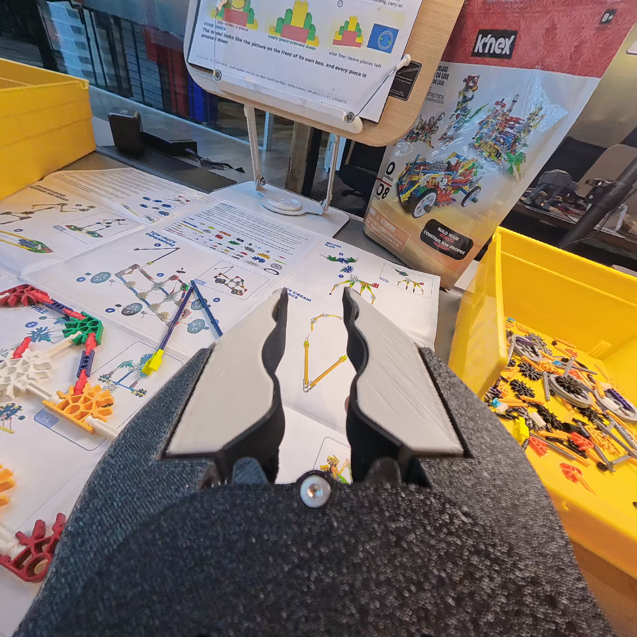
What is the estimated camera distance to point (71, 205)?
338mm

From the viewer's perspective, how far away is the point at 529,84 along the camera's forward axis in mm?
280

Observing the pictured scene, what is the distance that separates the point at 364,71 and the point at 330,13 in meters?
0.08

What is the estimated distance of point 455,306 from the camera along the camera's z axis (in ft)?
1.20

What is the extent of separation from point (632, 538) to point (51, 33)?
6.84 m

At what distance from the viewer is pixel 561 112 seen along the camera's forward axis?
0.26 meters

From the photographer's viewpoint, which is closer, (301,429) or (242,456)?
(242,456)

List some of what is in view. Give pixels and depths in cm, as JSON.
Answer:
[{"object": "red connector", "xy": [24, 555], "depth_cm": 11.7}]

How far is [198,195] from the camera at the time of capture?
1.456 feet

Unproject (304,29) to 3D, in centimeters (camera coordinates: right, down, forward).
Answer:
(-1.8, -36.1, 33.3)

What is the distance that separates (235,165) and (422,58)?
3116mm

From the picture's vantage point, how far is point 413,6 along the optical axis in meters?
0.30

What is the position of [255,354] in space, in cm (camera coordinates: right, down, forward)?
(-2.1, 1.2, 9.0)

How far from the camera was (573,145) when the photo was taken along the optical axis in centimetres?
191.9

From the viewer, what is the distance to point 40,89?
345mm

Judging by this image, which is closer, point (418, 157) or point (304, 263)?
point (304, 263)

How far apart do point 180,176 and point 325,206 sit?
0.28m

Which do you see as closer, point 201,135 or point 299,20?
point 299,20
